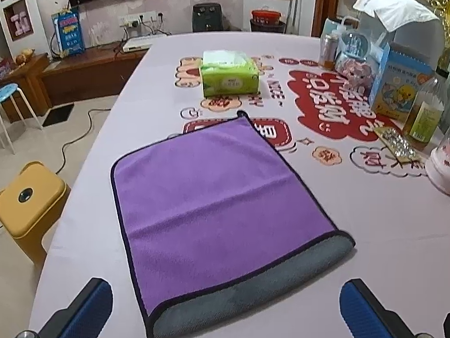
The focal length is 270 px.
To fit around the grey underside, the fingers should spread 3.7 centimetres.
The camera sees the purple towel at a depth of 38.6 centimetres.
Measured from the camera, the yellow stool is 80.3 centimetres away.
